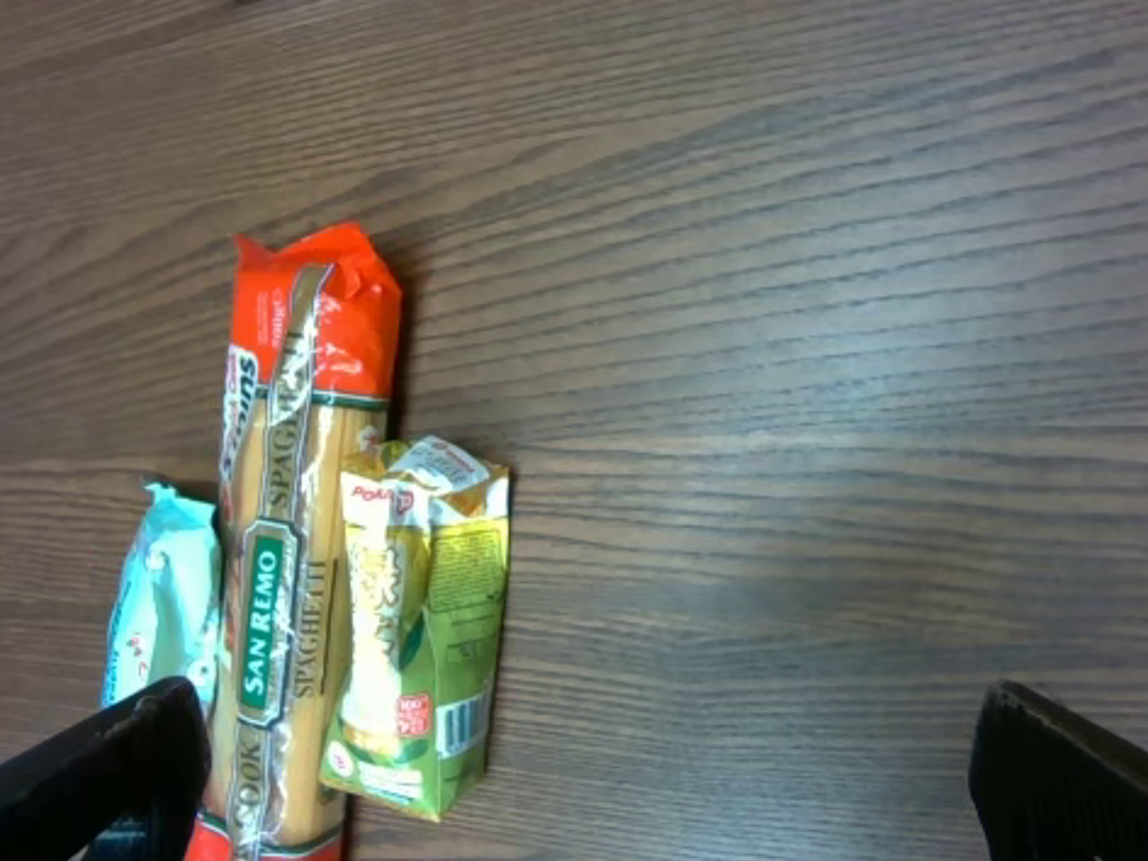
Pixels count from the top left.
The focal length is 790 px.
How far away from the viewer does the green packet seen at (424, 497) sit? around 28.4 cm
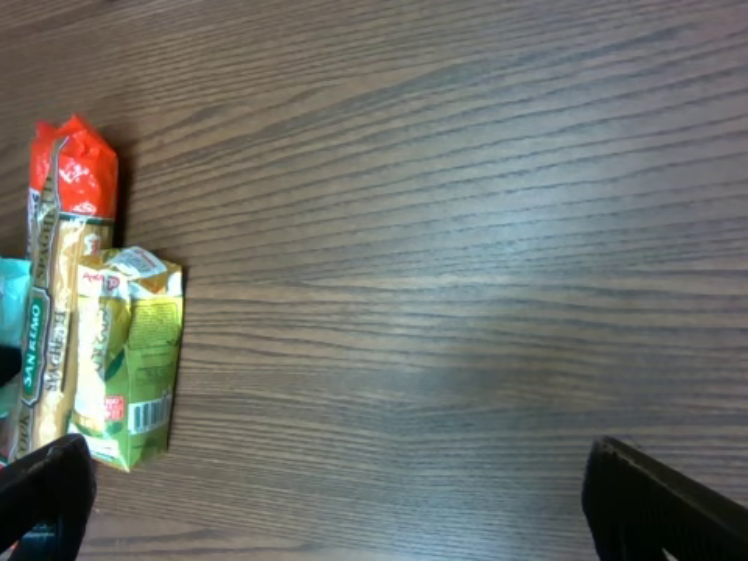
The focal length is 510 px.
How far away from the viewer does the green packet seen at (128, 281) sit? around 31.1 cm
